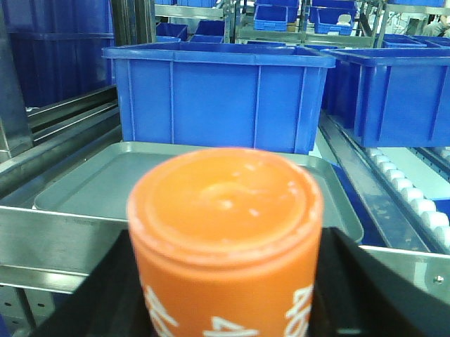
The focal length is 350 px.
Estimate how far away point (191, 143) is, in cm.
59.2
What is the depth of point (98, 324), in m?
0.078
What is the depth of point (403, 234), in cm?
35.1
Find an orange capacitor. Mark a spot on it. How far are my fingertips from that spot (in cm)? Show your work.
Where the fingertips would meet: at (225, 243), depth ≈ 12.0 cm
Orange capacitor: at (225, 225), depth ≈ 7.6 cm
Ahead = object depth − fingertip depth = 7.6 − 12.0 = -4.4 cm
Right of the fingertips ≈ 0.0 cm
Down from the fingertips ≈ -1.5 cm
Distance = √(ahead² + right² + down²) = √((-4.4)² + 0.0² + (-1.5)²) = 4.6 cm
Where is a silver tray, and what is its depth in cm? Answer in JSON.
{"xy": [84, 182], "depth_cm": 46.8}
